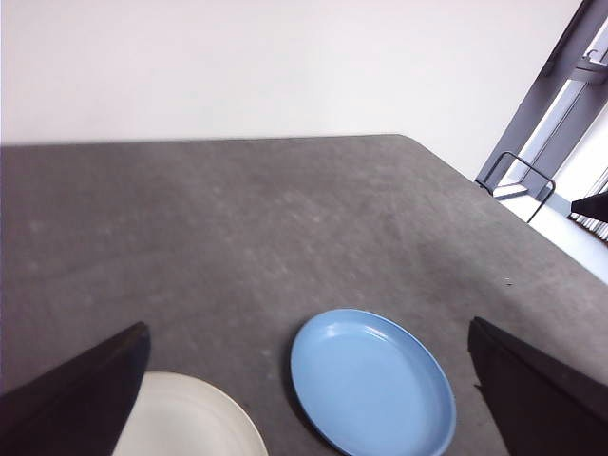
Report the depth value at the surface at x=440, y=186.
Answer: about 1038 mm
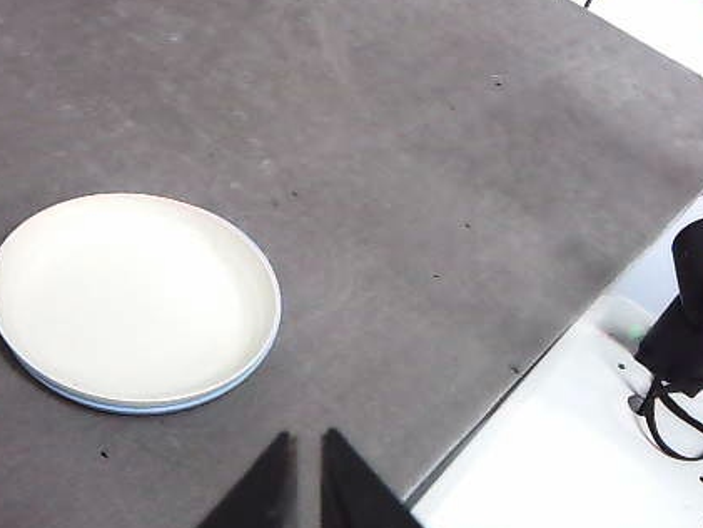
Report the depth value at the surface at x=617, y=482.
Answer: about 570 mm
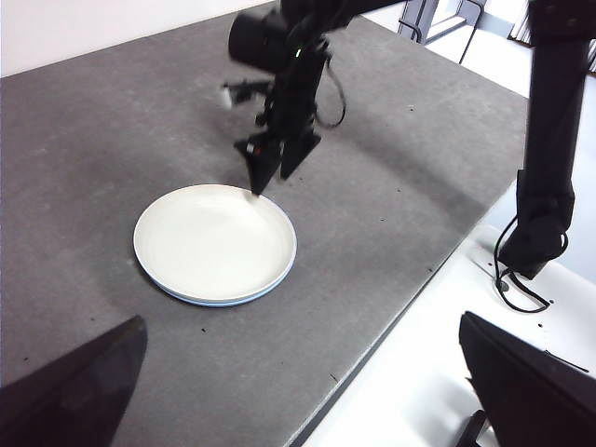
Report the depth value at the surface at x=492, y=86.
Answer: about 1005 mm
